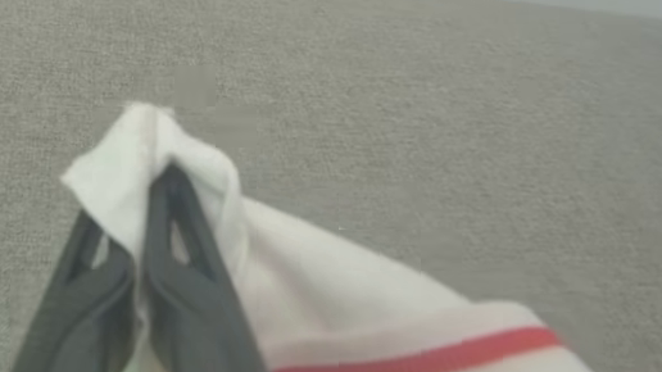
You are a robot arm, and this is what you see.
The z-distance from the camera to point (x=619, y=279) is 233 mm.
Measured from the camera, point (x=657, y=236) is 256 mm away.
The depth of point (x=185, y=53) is 263 mm.
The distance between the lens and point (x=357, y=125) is 256 mm.
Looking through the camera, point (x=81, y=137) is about 206 mm away.
